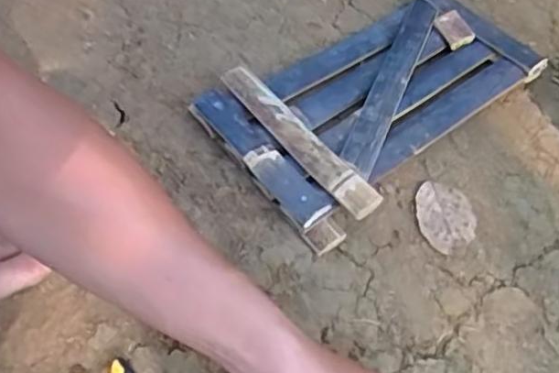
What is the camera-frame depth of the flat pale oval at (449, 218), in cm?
62.1
